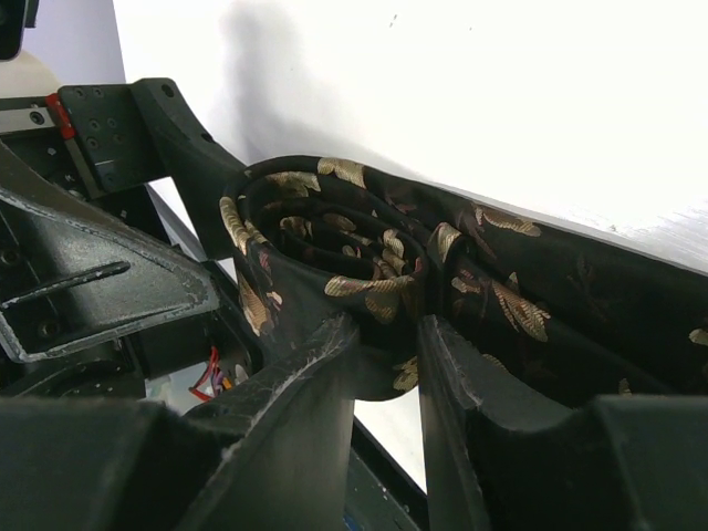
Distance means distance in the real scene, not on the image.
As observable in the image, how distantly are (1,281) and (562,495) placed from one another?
0.205 m

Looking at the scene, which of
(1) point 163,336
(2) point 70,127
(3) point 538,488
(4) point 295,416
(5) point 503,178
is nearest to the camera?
(3) point 538,488

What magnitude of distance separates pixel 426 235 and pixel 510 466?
0.399 ft

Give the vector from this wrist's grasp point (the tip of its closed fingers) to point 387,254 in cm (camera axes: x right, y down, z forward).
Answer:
(0.2, -2.1, 2.4)

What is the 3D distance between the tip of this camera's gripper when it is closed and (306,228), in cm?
6.3

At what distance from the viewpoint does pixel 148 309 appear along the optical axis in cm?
18.1

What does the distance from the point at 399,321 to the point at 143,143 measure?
182 mm

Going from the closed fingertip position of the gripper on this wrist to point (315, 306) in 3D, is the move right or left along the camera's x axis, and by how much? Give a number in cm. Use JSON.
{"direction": "left", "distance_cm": 2.2}

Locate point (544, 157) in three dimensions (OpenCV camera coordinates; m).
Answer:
(0.052, -0.030, 0.126)

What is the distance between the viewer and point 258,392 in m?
0.084

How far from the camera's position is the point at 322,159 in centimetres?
20.1

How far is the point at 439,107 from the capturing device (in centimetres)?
15.5

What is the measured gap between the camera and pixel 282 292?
156 millimetres

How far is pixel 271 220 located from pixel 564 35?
0.122 metres

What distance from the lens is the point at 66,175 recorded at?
231mm

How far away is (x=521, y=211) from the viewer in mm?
137

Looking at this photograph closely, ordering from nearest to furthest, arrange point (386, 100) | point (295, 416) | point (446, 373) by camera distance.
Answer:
1. point (295, 416)
2. point (446, 373)
3. point (386, 100)

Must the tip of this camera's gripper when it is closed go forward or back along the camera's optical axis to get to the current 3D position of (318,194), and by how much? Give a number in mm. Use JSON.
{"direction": "forward", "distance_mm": 49}

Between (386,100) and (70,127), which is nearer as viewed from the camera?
(386,100)

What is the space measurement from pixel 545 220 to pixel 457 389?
0.226 ft

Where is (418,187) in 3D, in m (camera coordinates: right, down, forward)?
(0.023, -0.028, 0.168)

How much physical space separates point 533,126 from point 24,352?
19.3 cm

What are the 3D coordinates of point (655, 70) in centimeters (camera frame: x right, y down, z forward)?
(6.6, -4.3, 9.8)

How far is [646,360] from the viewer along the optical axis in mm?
107

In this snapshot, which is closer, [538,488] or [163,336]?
[538,488]

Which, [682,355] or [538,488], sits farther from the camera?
[682,355]

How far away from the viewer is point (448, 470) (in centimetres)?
7.8
